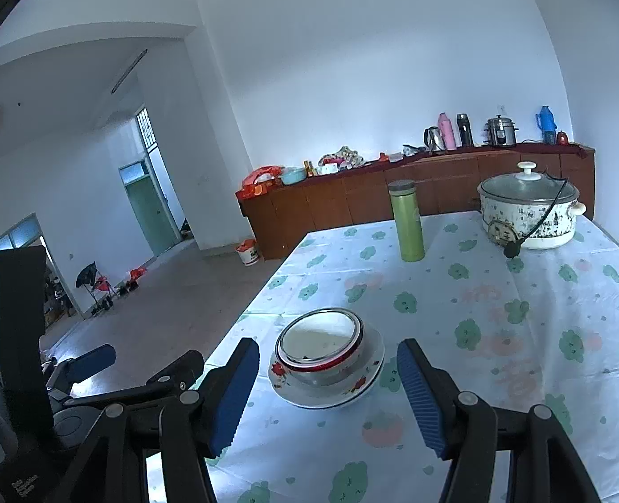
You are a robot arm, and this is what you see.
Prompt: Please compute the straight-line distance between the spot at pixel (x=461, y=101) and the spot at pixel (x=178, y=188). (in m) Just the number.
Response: 3.968

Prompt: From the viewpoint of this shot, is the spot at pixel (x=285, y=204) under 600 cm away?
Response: Yes

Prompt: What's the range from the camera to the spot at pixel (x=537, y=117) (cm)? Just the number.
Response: 168.9

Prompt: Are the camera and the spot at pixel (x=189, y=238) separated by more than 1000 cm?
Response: No

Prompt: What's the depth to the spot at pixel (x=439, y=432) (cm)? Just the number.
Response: 6.1

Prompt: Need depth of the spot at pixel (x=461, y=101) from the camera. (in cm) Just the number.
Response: 199.9

